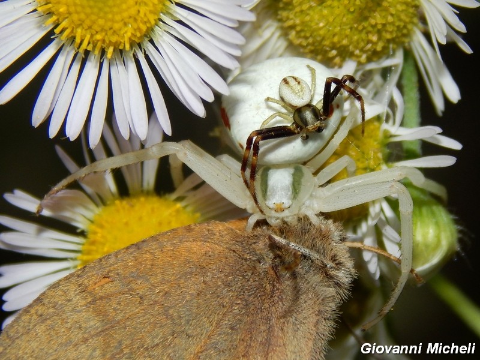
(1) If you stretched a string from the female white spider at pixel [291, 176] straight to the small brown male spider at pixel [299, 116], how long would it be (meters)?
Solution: approximately 0.005 m
